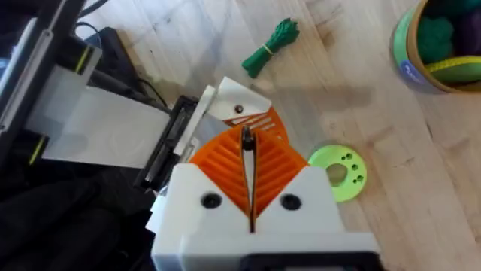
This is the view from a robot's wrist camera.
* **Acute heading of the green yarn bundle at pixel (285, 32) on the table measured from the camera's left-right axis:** 45°
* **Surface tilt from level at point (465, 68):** 44°
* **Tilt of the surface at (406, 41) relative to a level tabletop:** 87°
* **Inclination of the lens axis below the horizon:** 77°
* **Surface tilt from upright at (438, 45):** 68°
